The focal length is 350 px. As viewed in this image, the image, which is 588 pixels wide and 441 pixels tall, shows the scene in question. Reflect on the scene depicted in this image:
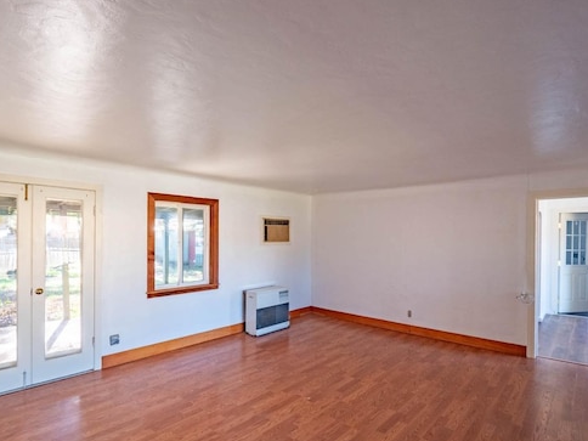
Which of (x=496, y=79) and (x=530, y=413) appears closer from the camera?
(x=496, y=79)

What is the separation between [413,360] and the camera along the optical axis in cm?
421

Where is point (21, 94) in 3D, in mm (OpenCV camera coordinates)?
(-1600, -733, 2142)

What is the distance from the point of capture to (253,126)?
107 inches

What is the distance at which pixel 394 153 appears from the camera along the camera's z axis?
350 centimetres

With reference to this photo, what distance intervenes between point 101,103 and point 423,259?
15.4 ft

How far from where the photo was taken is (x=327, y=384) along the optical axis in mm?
3510

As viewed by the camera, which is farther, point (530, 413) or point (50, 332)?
point (50, 332)

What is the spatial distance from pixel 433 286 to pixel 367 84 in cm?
413

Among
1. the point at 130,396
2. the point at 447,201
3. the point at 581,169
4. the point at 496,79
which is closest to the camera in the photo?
the point at 496,79

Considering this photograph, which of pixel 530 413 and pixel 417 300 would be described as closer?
pixel 530 413

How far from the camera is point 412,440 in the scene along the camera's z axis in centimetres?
250

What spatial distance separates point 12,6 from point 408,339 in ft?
17.5

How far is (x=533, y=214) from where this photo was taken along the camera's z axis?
4415 mm

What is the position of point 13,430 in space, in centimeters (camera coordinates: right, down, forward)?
(-221, 166, 268)

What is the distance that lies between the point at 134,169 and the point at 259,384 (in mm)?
2919

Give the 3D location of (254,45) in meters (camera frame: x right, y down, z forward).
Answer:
(-0.17, -0.76, 1.60)

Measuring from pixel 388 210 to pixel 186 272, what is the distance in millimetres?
3370

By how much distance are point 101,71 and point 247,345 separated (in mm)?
3918

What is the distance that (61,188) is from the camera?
380 centimetres

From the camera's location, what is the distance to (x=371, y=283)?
6.03m

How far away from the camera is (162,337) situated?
4558 millimetres

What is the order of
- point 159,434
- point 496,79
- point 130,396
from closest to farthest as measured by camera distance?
point 496,79, point 159,434, point 130,396
